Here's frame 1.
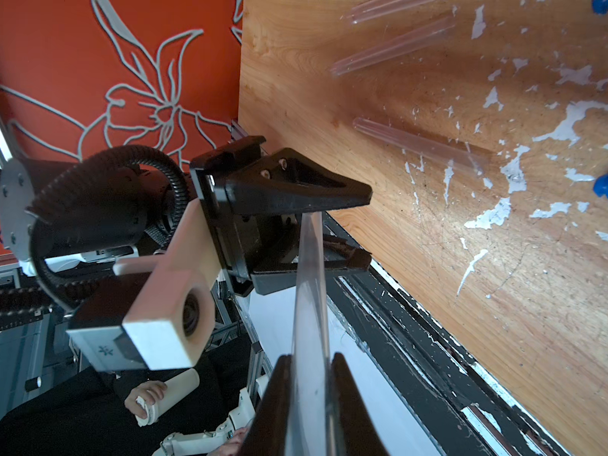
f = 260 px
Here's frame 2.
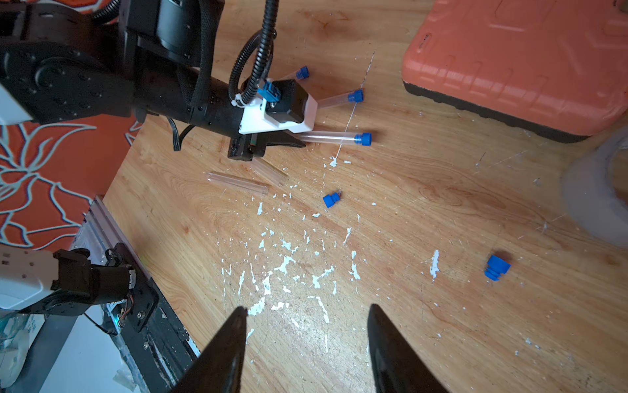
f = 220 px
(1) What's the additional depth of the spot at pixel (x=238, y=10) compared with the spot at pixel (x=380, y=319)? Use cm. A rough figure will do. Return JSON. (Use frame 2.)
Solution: {"result_cm": 43}
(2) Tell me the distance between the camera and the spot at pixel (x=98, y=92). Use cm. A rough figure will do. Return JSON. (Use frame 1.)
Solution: {"result_cm": 50}
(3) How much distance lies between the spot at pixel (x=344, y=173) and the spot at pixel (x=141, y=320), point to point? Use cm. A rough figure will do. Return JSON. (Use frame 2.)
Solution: {"result_cm": 46}
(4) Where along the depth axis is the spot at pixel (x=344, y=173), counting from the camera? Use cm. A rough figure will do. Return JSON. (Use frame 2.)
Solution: {"result_cm": 32}
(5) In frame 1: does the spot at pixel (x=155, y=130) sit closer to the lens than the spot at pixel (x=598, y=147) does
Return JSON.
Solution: {"result": false}
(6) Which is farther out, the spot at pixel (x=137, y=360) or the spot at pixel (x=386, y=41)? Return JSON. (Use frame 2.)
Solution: {"result": "spot at pixel (x=137, y=360)"}
